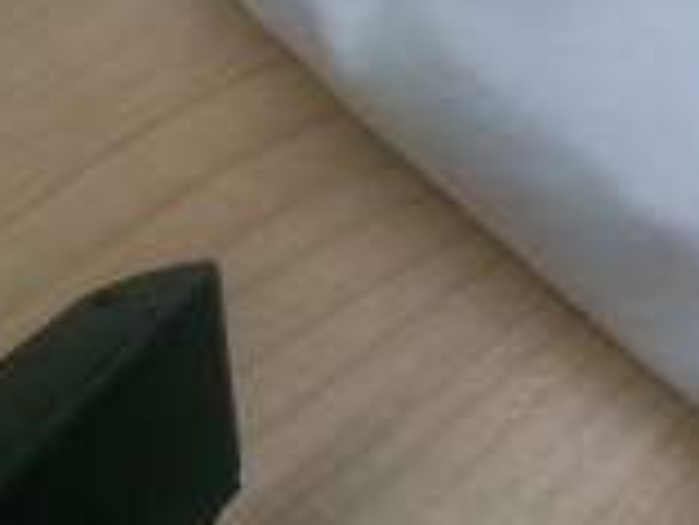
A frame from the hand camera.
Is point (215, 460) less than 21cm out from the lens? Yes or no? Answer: yes
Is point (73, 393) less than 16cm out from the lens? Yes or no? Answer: yes
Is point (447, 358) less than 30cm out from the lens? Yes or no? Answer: yes
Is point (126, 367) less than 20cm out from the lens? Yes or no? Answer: yes
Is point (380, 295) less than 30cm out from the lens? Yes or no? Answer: yes
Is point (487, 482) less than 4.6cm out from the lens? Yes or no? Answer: no
